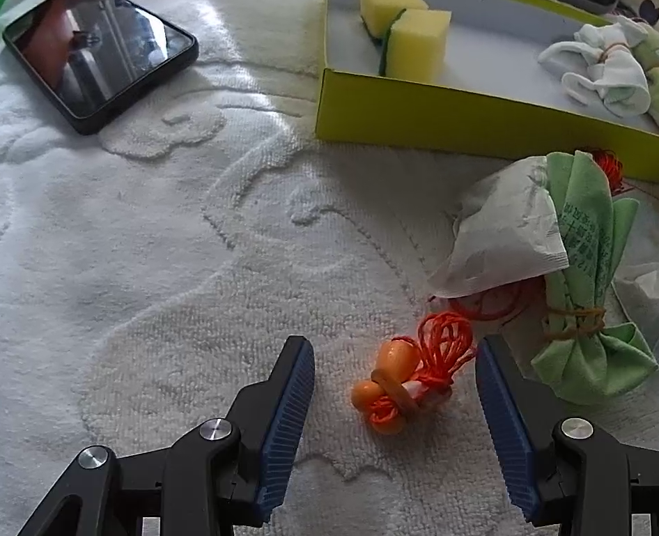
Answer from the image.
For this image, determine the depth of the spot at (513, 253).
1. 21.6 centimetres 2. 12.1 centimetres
2. 12.1 centimetres
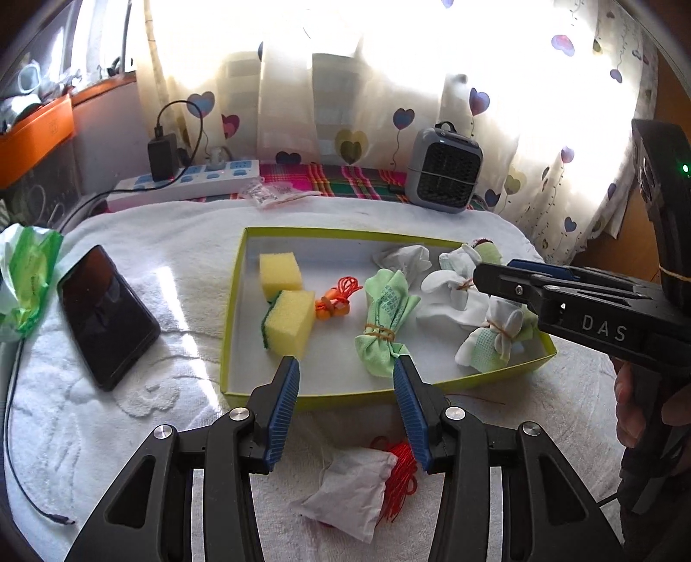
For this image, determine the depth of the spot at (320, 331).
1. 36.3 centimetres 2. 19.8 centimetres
2. 19.8 centimetres
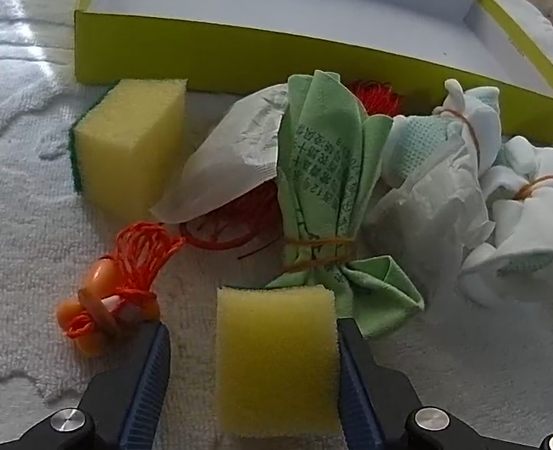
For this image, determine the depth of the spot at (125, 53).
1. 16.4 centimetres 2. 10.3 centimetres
1. 16.4 centimetres
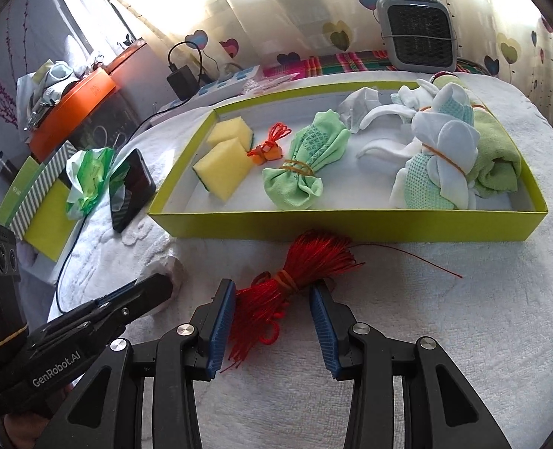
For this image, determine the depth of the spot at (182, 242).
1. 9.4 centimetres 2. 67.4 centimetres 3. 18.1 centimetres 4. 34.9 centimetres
3. 18.1 centimetres
